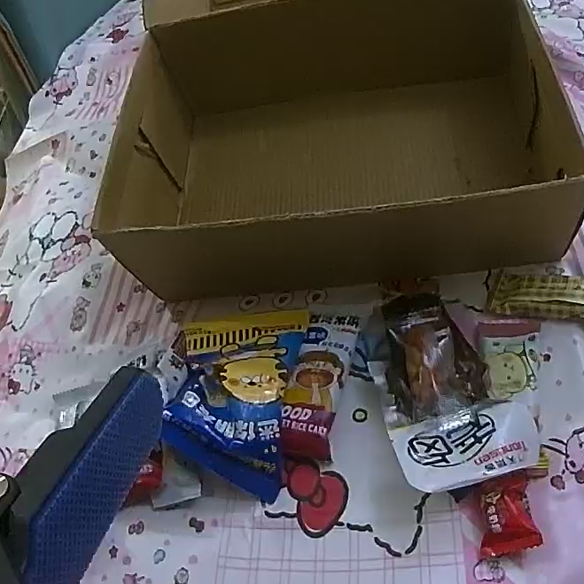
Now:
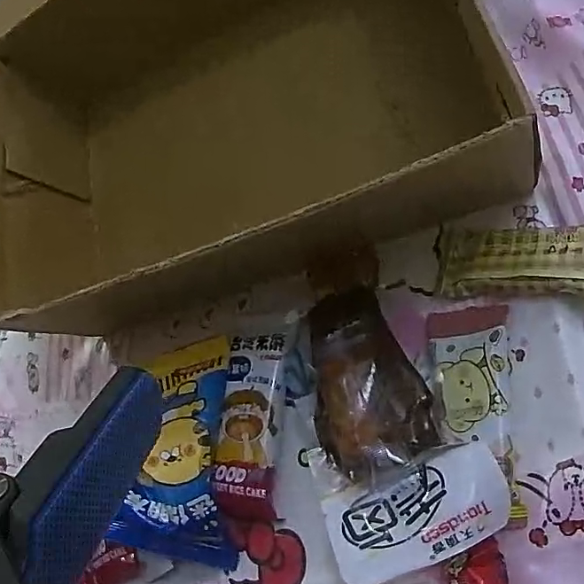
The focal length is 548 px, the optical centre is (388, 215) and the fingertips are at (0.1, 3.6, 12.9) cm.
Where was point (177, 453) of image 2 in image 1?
[258, 380]
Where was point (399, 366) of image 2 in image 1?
[462, 342]
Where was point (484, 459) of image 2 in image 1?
[523, 413]
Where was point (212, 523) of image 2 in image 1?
[272, 448]
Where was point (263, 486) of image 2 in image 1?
[326, 425]
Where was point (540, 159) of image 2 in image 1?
[578, 228]
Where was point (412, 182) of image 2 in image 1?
[486, 209]
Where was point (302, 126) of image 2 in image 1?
[391, 177]
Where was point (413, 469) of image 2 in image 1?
[468, 414]
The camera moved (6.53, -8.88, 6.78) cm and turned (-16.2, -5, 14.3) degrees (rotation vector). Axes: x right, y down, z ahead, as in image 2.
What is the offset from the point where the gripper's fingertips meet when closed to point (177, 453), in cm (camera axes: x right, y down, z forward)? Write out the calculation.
Same point in image 1: (258, 380)
Lens distortion: too large to triangulate
Depth by eye ≈ 21.6 cm
Right of the camera ≈ -9.4 cm
Down from the camera ≈ 10.7 cm
From the fingertips = (right, down, depth) - fingertips = (-9.4, 10.7, 21.6) - (0.1, 3.6, 12.9) = (-9.5, 7.1, 8.7) cm
Between the fingers? no
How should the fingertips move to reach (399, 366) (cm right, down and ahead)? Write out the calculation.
Same point in image 1: (462, 342)
Lens distortion: small
With the camera's turn undone = (462, 342) rotated by (16.2, 5, -14.3) degrees = (519, 159)
Parallax in y = 159 - 366 = -207 px
Pixels from centre = 159 - 215 = -56 px
Depth = (focal length × move down - pixels from centre × move ahead) / parallax = (548 × (-8.88) - (-56) × 6.78) / (-207) = (-4866.24 - (-379.68)) / (-207) = -4486.56 / (-207) = 21.7 cm
Right of the camera ≈ 0.4 cm
Down from the camera ≈ 6.2 cm
From the fingertips = (right, down, depth) - fingertips = (0.4, 6.2, 21.7) - (0.1, 3.6, 12.9) = (0.3, 2.6, 8.8) cm
Between the fingers? no
